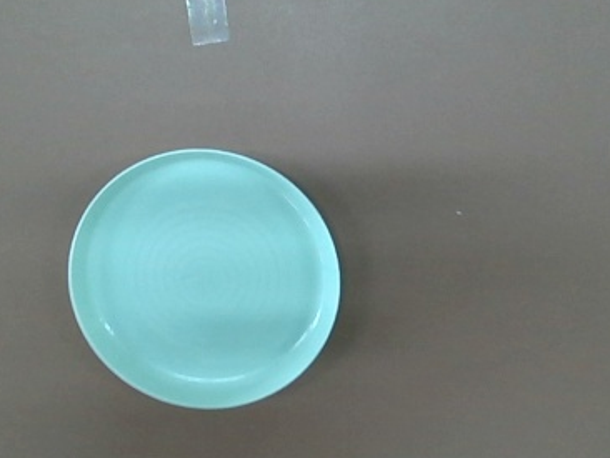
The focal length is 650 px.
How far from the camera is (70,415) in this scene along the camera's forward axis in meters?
0.471

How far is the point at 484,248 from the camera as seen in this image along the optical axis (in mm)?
453

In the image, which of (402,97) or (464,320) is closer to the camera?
(402,97)

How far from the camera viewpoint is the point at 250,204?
43.6 centimetres

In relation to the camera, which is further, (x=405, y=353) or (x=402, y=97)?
(x=405, y=353)

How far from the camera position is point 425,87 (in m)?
0.427

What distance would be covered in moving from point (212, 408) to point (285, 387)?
0.057 metres

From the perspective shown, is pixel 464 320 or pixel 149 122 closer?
pixel 149 122

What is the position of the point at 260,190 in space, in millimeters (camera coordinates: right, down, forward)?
(-30, -25, 433)

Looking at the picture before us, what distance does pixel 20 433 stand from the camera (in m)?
0.472

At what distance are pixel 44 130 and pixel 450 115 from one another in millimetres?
266

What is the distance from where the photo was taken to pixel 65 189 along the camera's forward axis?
1.421ft

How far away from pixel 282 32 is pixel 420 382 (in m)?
0.262

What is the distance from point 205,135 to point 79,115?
0.275 ft

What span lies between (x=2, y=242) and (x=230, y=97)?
0.618ft

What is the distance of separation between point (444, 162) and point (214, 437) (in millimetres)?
261

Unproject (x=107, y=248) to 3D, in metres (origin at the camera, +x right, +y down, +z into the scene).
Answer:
(-0.136, 0.014, 0.438)

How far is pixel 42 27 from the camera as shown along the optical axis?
0.409 m

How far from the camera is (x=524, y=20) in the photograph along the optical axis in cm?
42.1

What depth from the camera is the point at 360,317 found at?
461 millimetres

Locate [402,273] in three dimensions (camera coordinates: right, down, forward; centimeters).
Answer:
(6.7, 3.2, 45.5)
